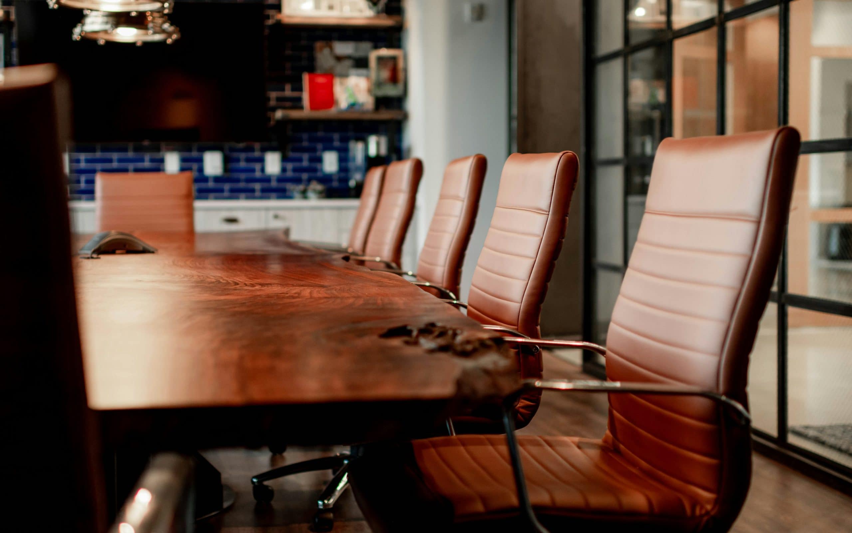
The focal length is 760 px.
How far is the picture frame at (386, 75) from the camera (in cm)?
585.2
